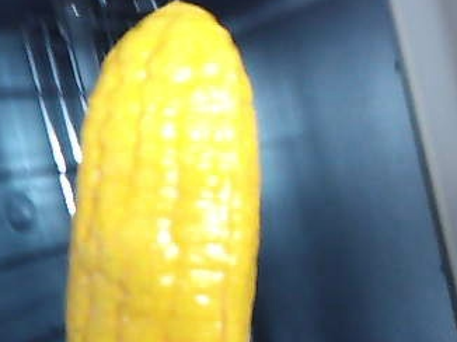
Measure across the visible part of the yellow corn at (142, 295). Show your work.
True span: about 3.1 cm
Endpoints: (69, 295), (252, 296)
Span in pixels = sqrt((252 - 69)^2 + (296 - 295)^2) = 183 px
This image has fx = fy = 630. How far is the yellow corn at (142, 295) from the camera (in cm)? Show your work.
Depth = focal length * true span / span in pixels = 630 * 3.1 / 183 = 10.7 cm
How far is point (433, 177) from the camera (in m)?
0.104
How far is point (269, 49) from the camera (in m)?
0.278
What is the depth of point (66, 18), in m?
0.249
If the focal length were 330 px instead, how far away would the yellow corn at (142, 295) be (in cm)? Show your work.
Depth = focal length * true span / span in pixels = 330 * 3.1 / 183 = 5.6 cm
